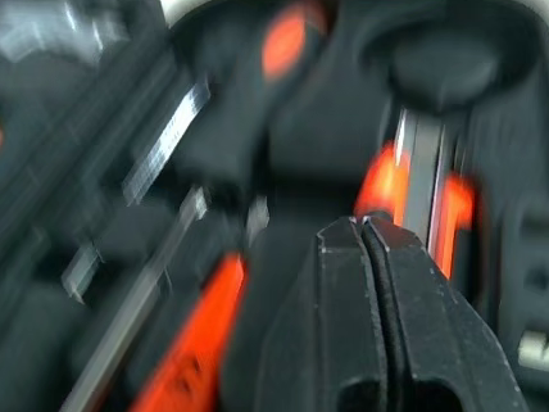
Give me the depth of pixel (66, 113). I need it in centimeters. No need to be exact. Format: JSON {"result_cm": 16}
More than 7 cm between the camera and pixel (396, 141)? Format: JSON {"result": true}
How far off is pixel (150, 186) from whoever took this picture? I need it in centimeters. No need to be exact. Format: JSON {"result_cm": 15}
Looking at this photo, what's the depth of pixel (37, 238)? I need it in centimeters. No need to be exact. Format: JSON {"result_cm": 13}
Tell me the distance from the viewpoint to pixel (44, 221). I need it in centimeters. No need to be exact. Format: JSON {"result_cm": 14}
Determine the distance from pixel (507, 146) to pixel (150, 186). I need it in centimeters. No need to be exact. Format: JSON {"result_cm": 10}
